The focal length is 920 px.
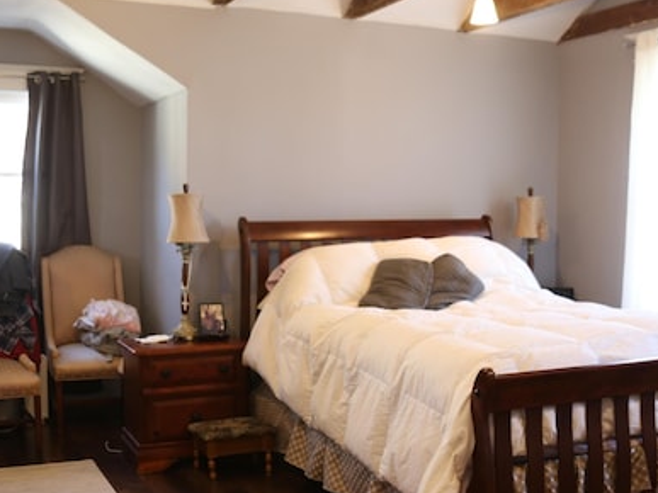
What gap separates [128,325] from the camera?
533 cm

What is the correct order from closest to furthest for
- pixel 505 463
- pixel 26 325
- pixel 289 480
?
pixel 505 463
pixel 289 480
pixel 26 325

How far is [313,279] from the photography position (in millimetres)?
4506

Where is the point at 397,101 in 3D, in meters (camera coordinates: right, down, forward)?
(0.40, -0.85, 5.44)

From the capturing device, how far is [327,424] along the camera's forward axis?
3.80 metres

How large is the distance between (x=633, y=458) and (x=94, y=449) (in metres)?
2.78

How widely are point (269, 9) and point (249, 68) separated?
0.35 metres

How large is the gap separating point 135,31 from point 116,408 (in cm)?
230

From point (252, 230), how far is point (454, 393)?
82.1 inches

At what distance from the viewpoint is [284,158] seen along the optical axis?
5.10 metres

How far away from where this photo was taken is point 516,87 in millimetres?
5838

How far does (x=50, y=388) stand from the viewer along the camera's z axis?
548 centimetres

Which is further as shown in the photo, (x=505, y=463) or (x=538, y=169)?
(x=538, y=169)

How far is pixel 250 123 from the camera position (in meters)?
5.01

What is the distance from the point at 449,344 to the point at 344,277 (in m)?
1.36

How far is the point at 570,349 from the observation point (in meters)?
3.29

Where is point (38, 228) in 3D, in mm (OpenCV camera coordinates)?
(-1794, -111, 5589)

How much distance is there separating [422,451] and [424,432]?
0.06m

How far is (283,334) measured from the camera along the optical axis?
14.2ft

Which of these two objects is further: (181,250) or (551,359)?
(181,250)

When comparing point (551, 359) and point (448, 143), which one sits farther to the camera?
point (448, 143)

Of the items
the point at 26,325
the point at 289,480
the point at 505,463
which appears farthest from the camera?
the point at 26,325

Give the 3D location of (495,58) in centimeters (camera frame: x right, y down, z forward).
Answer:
(103, -116, 576)
